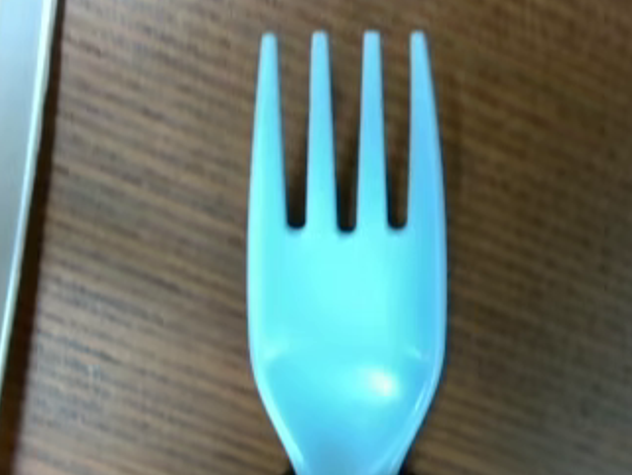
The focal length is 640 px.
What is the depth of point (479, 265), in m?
0.085
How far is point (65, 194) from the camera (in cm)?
8.2
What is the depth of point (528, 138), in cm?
8.0
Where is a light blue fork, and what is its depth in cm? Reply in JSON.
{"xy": [345, 286], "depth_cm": 8.1}
